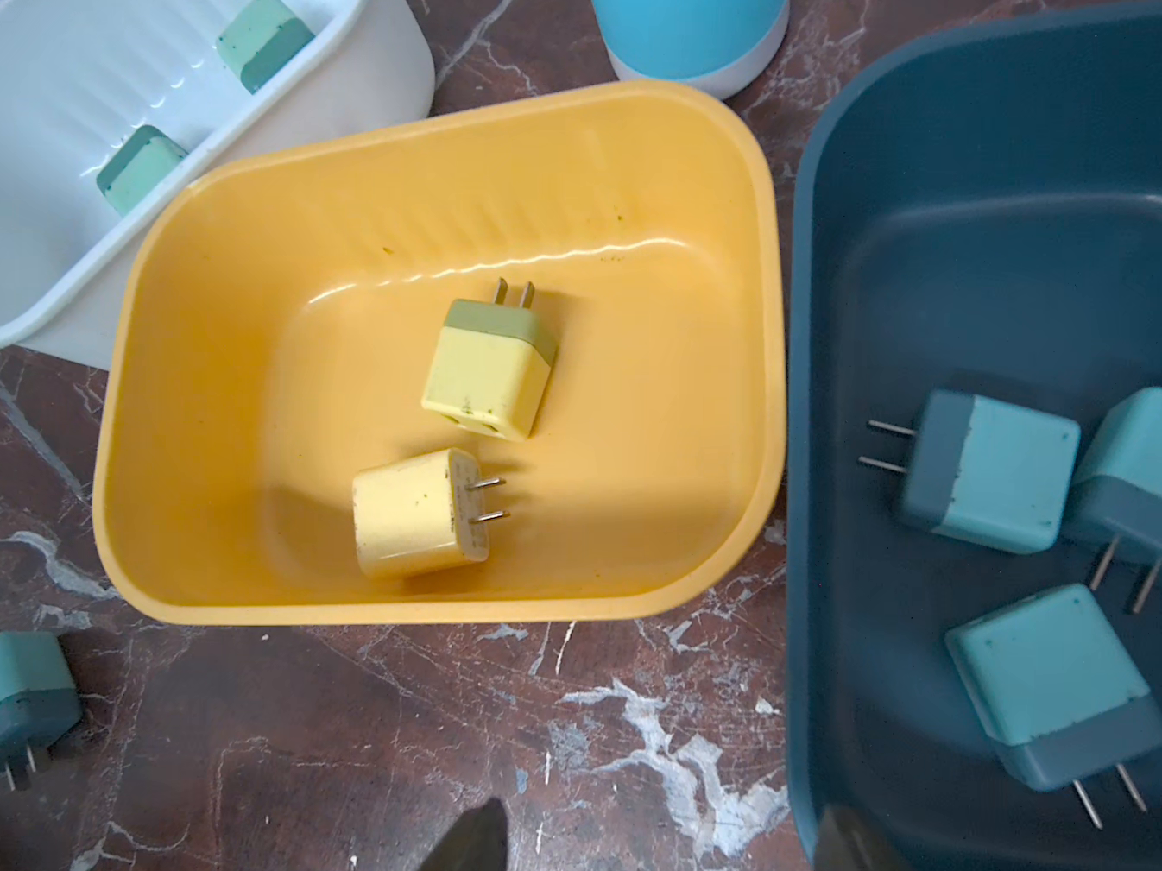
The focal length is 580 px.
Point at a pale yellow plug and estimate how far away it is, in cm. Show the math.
Position in the image: (420, 520)
Endpoints: (355, 526), (482, 501)
Apparent size = sqrt((482 - 355)^2 + (526 - 501)^2) = 129 px
Real size ≈ 4.8 cm
Distance from the camera = focal length * real size / apparent size = 580 * 4.8 / 129 = 21.6 cm
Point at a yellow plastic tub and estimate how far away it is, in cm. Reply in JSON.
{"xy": [599, 192], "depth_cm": 22.9}
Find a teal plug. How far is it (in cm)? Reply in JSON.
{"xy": [6, 693], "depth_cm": 25.2}
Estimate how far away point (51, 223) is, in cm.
31.7
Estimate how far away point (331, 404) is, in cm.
26.9
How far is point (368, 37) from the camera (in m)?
0.238
